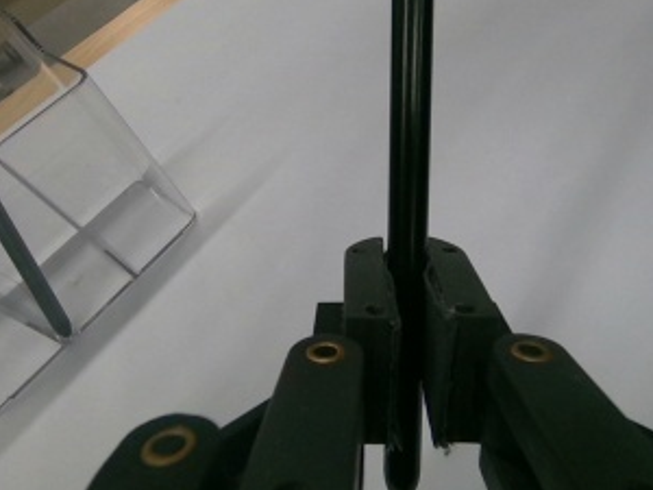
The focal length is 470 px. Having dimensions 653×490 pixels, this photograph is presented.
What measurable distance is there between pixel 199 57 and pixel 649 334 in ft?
1.023

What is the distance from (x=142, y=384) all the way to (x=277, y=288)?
67 millimetres

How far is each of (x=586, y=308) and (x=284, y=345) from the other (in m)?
0.115

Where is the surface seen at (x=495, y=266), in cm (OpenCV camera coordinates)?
(6.7, 0.9, 18.3)

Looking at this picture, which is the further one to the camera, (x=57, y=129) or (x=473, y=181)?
(x=473, y=181)

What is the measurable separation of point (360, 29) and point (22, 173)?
215mm

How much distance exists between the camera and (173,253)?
0.234 metres

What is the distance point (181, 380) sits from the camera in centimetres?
19.3

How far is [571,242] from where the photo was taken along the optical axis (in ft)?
0.589

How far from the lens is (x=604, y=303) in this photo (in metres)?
0.163

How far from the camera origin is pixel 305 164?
244 millimetres

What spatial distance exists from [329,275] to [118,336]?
99 mm

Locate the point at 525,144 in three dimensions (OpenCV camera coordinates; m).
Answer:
(0.092, -0.046, 0.213)

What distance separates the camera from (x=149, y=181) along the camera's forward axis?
211 mm

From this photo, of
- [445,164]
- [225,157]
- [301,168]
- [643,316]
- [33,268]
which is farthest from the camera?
[225,157]

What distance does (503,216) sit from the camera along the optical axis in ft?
0.639

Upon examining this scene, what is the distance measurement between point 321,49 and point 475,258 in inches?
7.22

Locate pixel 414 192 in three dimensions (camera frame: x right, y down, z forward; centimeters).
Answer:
(1.5, -0.9, 7.8)

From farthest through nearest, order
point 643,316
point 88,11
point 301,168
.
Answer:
point 88,11, point 301,168, point 643,316

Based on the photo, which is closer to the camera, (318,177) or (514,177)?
(514,177)

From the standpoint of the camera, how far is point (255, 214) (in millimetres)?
234

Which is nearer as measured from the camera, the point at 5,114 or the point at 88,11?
the point at 5,114

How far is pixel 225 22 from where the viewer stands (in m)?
0.351
